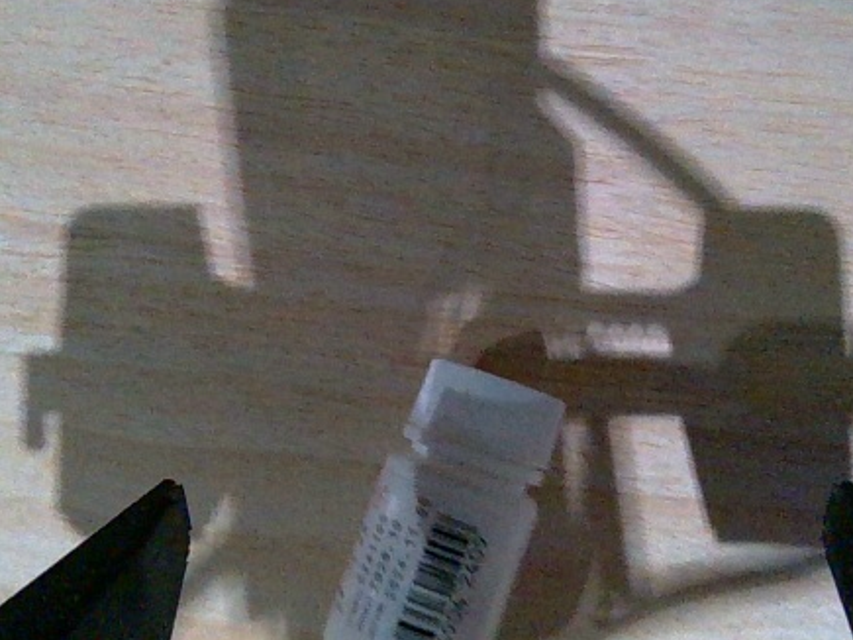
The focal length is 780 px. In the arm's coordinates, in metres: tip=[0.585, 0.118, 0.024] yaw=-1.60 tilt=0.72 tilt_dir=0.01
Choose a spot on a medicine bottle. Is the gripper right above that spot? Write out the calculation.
Medicine bottle: at (444, 544)
Going straight down, the gripper lands at: (490, 508)
Offset right in the image ~ -0.007 m
Offset up in the image ~ -0.005 m
Image right, in the arm's axes = (cos(yaw), sin(yaw)) = (cos(-1.60), sin(-1.60)) = (-0.029, -1.000)
Image up, in the arm's axes = (-sin(yaw), cos(yaw)) = (1.000, -0.029)
Move = offset right * image right + offset up * image up = -0.007 * (-0.029, -1.000) + (-0.005) * (1.000, -0.029) = (-0.005, 0.007) m
Target = tip + move = (0.585, 0.118) + (-0.005, 0.007) = (0.580, 0.125) m
Length of the move = sqrt((-0.005)**2 + 0.007**2) = 0.009 m
Lined up (within 0.02 m)? 0.009 < 0.02, so yes
